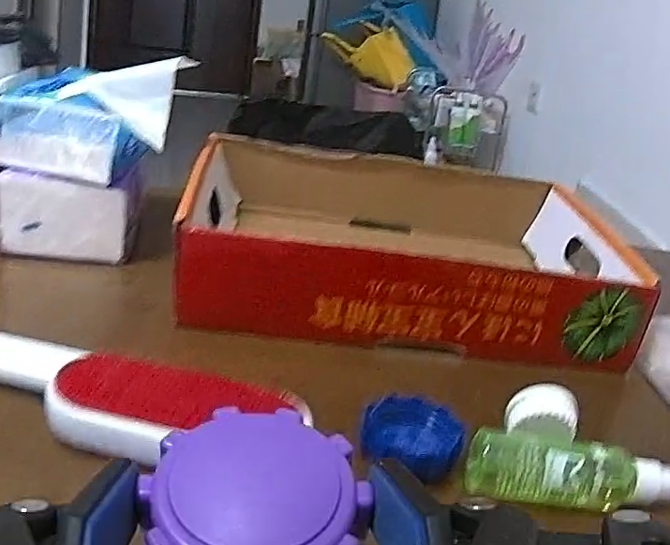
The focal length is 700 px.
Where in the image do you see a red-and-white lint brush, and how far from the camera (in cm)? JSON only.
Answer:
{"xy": [158, 396], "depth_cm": 32.0}

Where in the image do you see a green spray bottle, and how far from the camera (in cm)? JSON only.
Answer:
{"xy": [571, 471], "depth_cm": 32.0}

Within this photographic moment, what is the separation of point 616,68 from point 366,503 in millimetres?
1602

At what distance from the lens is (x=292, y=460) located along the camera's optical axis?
139 millimetres

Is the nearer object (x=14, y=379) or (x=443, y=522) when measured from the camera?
(x=443, y=522)

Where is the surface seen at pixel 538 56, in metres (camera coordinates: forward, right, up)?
(1.933, 0.604, 0.629)

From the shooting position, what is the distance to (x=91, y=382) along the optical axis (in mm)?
320

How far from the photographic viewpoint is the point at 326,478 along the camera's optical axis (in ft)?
0.45

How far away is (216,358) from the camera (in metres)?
0.41

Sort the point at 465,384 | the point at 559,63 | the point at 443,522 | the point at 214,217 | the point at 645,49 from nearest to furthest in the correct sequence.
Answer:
the point at 443,522 → the point at 465,384 → the point at 214,217 → the point at 645,49 → the point at 559,63

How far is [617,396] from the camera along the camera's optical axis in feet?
1.46

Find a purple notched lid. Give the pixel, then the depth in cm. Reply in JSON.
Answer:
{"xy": [252, 510], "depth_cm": 12.9}

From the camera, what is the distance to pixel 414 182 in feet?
2.09

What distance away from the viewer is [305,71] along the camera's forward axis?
10.388ft

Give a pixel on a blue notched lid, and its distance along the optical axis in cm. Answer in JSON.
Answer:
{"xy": [413, 433], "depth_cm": 34.4}

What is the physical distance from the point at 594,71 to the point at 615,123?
0.18 meters

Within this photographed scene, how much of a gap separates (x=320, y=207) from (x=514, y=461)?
36.7cm

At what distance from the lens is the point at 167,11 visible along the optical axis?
14.400ft

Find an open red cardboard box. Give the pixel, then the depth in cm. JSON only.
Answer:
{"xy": [402, 311], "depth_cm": 43.9}

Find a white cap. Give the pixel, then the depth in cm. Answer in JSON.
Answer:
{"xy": [543, 410], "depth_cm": 35.4}

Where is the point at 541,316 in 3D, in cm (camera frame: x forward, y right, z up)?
(44.6, 13.6, -2.8)

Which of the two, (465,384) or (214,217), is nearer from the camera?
(465,384)

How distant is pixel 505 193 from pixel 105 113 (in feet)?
1.22
